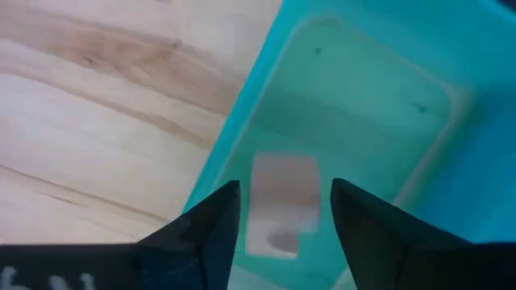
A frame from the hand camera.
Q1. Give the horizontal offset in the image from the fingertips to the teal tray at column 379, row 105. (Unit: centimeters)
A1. right 6.1 cm

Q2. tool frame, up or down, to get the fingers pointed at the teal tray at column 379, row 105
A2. up

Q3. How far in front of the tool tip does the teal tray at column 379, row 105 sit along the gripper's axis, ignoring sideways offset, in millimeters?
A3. 61 mm

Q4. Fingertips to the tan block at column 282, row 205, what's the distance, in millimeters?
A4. 7 mm

